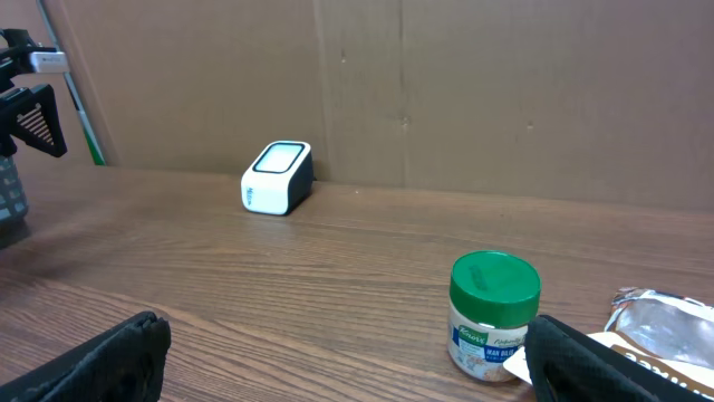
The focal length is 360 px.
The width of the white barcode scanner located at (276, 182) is 0.119 metres.
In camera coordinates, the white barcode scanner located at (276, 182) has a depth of 0.568 metres.
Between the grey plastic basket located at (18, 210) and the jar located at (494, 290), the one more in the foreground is the jar.
